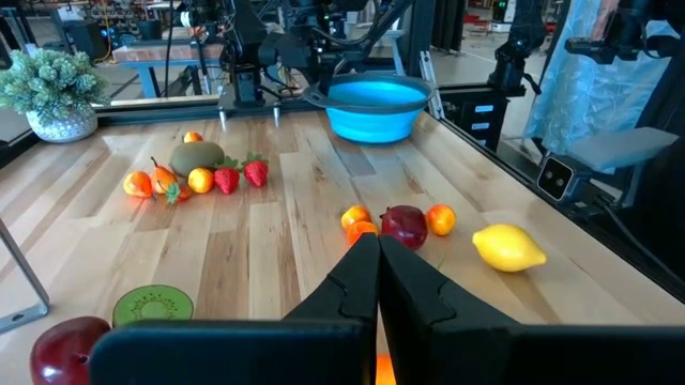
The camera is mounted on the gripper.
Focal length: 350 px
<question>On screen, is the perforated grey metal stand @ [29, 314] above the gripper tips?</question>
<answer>No.</answer>
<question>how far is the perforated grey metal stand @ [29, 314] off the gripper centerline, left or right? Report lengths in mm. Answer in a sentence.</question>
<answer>The lateral offset of the perforated grey metal stand @ [29, 314] from the gripper fingertips is 274 millimeters to the left.</answer>
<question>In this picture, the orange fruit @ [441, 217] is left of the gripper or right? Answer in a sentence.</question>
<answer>To center on the orange fruit @ [441, 217], the arm must translate right.</answer>
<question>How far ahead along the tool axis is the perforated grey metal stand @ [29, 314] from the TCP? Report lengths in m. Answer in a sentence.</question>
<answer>The forward distance from the fingertips along the approach axis to the perforated grey metal stand @ [29, 314] is 0.137 meters.</answer>
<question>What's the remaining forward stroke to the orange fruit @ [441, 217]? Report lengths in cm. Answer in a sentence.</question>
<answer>The fingertips would come level with the orange fruit @ [441, 217] after a forward move of 24.3 centimeters.</answer>
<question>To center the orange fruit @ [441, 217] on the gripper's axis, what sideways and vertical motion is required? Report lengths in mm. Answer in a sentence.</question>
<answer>Aligning the claw with the orange fruit @ [441, 217] in the gripper's own frame takes 92 millimeters to the right and 93 millimeters down.</answer>
